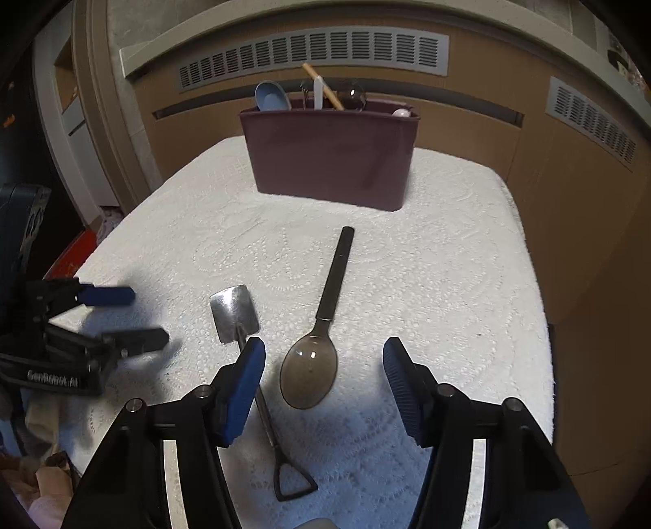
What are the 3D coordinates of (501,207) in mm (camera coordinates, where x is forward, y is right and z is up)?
(263, 236, 91)

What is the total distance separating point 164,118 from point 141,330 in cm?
67.6

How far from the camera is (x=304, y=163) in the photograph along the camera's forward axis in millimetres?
244

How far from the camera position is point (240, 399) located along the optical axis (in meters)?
0.08

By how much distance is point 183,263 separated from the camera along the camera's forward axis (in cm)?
21.9

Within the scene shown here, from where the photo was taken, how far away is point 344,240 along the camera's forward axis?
0.22 m

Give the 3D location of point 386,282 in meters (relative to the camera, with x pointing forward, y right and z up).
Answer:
(0.193, 0.050, -0.005)

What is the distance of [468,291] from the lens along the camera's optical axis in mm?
183

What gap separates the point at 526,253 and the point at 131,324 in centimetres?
40.3

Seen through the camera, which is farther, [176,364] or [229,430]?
[176,364]

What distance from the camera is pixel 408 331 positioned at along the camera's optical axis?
0.17 m

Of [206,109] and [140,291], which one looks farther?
[206,109]

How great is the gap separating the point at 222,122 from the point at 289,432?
60.7cm

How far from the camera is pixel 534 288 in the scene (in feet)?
0.58

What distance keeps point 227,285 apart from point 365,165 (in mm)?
170

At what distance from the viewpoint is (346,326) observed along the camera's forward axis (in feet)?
0.56

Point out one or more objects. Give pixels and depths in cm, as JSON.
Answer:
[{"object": "maroon utensil holder", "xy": [330, 155], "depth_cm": 22.8}, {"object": "dark translucent spoon", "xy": [311, 368], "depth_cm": 14.4}, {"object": "metal shovel-shaped spoon", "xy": [236, 313], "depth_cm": 17.4}]

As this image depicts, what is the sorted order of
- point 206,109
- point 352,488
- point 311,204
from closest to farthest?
point 352,488 < point 311,204 < point 206,109
